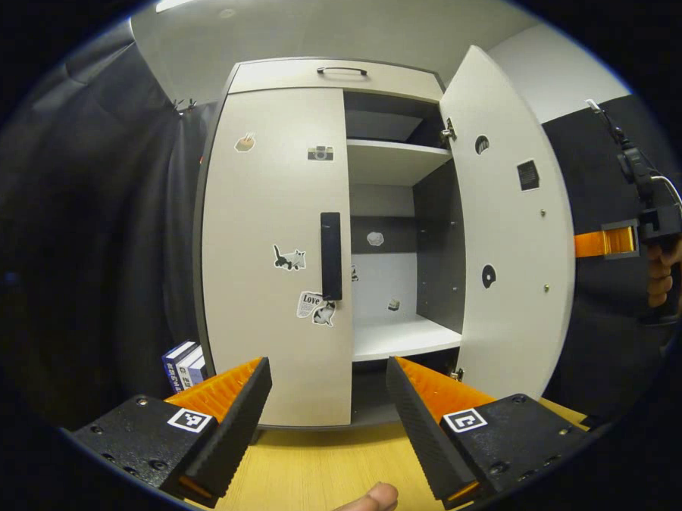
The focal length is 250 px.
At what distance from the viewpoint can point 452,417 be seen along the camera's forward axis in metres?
0.066

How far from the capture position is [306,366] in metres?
0.382

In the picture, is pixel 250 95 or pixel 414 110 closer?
pixel 250 95

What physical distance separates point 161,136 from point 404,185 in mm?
961

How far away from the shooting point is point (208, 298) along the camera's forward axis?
35.5cm

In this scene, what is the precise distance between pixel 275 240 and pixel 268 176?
12.5 centimetres

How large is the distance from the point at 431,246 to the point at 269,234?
42.5 cm

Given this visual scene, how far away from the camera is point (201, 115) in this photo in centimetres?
79.7

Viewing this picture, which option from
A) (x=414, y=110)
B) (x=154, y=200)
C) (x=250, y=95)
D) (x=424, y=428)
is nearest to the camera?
(x=424, y=428)

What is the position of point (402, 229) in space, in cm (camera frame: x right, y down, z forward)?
(18.3, -8.7, 70.5)

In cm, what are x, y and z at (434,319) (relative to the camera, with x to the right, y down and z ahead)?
(25.0, 19.1, 59.1)

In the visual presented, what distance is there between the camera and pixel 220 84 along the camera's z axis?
0.821m

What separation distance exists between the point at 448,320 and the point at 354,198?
457 mm

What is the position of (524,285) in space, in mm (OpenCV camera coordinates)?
(270, 51, 280)

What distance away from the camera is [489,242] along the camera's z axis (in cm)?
36.2

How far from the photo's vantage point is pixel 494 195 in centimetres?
33.6

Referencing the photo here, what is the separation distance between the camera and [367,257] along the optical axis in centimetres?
69.4

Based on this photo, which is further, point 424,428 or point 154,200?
point 154,200

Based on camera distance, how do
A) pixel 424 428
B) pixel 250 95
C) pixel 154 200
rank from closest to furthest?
1. pixel 424 428
2. pixel 250 95
3. pixel 154 200

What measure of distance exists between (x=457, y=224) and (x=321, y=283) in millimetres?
319

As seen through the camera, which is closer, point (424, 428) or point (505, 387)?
point (424, 428)

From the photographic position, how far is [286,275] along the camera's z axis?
14.77 inches

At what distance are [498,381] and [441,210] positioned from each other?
44.3 centimetres
